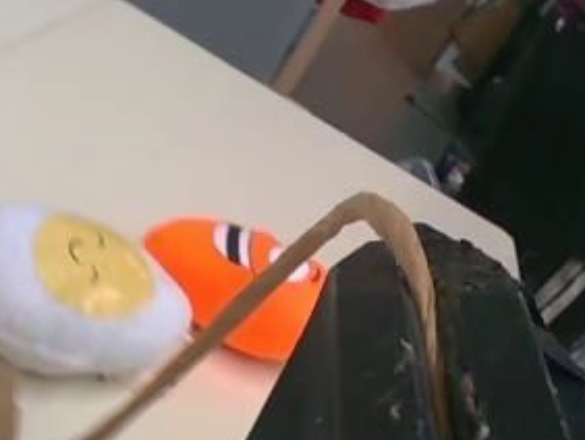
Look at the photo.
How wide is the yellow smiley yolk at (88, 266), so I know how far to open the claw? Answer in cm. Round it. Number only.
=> 5
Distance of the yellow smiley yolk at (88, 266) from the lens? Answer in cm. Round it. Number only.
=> 31
